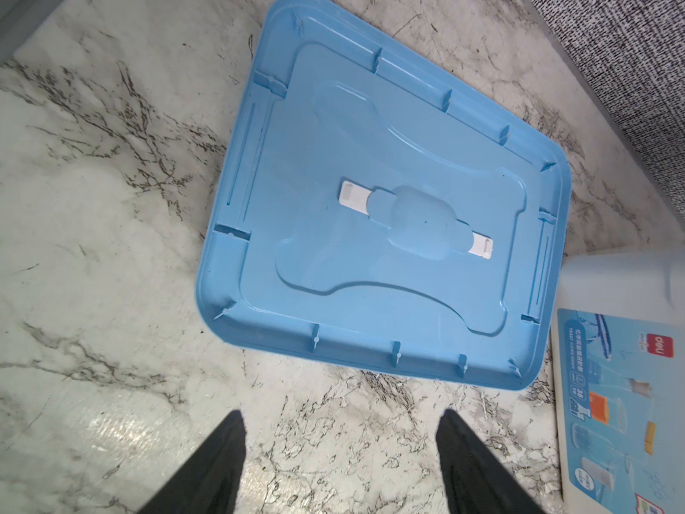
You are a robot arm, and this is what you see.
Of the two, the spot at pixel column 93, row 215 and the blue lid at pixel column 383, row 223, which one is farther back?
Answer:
The blue lid at pixel column 383, row 223, by depth.
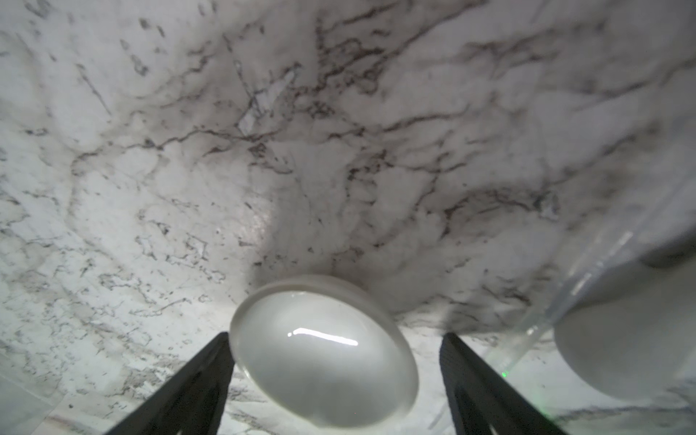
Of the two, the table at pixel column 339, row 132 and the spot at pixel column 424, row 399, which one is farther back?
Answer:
The spot at pixel column 424, row 399, by depth.
